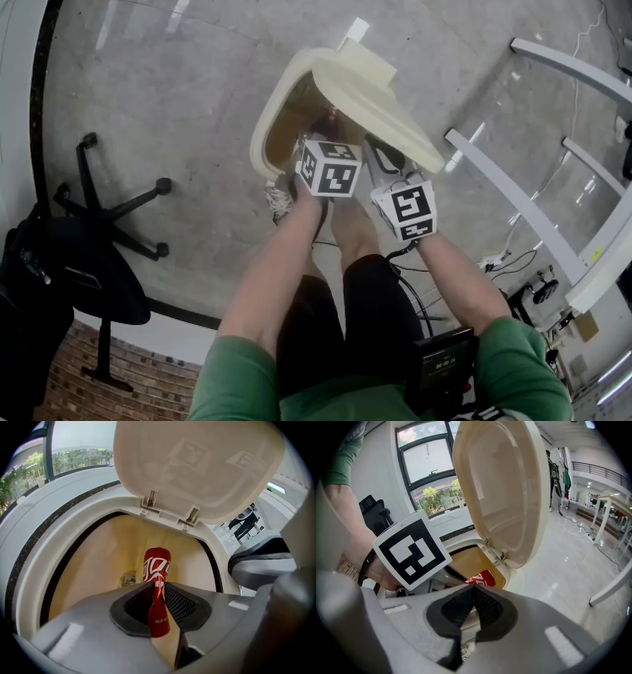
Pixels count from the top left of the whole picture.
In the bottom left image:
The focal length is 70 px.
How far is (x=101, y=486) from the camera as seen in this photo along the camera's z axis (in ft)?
2.79

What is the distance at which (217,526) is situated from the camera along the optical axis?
1.992 feet
